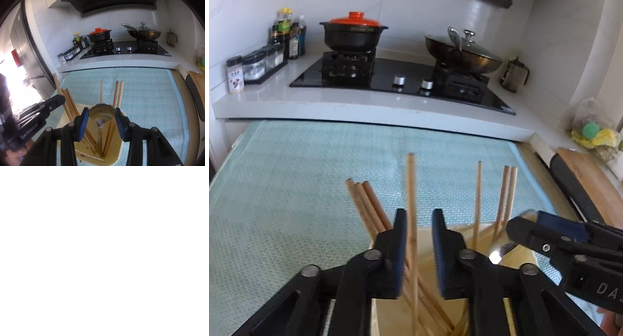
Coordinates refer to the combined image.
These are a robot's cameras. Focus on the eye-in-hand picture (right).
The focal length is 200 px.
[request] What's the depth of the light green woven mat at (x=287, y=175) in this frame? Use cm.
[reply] Looks like 33.2 centimetres.
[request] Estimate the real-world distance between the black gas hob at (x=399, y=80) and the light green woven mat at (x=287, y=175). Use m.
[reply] Close to 0.420 metres.
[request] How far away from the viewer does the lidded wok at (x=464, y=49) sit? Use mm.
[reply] Maybe 561 millimetres.
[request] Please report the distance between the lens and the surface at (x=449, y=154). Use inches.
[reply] Close to 19.0 inches.
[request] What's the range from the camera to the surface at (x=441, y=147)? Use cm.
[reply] Roughly 49.6 centimetres from the viewpoint.
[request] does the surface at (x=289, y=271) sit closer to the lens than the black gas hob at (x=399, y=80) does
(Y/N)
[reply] Y.
